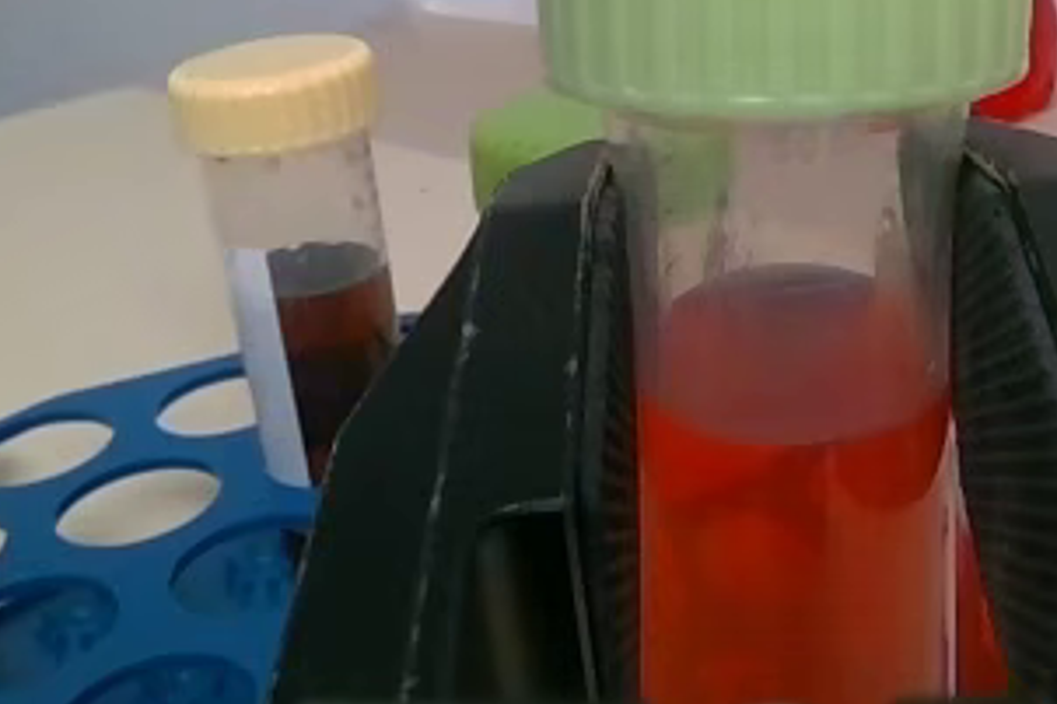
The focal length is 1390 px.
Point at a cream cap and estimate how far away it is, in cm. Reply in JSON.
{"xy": [288, 92], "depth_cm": 21.8}
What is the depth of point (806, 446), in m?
0.095
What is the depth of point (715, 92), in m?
0.082
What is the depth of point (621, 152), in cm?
9.2
